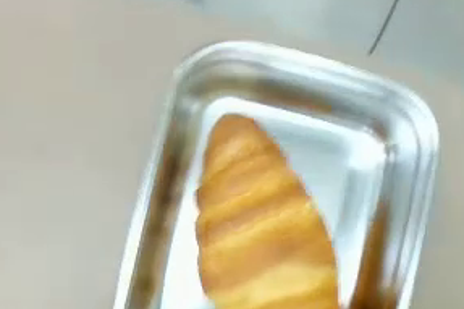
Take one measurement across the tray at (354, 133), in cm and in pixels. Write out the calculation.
Actual size ≈ 12.8 cm
Edge pixels: (132, 225), (412, 286)
Size in the image = sqrt((412 - 132)^2 + (286 - 225)^2) = 287 px
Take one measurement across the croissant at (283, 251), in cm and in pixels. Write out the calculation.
Actual size ≈ 6.2 cm
Edge pixels: (199, 260), (331, 246)
Size in the image = sqrt((331 - 199)^2 + (260 - 246)^2) = 133 px
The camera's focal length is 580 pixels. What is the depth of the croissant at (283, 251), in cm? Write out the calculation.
Depth = focal length * actual size / size in the image = 580 * 6.2 / 133 = 27.0 cm
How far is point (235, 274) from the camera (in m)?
0.264
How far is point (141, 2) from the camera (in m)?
0.303
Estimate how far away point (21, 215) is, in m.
0.302
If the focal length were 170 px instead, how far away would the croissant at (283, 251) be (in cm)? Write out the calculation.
Depth = focal length * actual size / size in the image = 170 * 6.2 / 133 = 7.9 cm
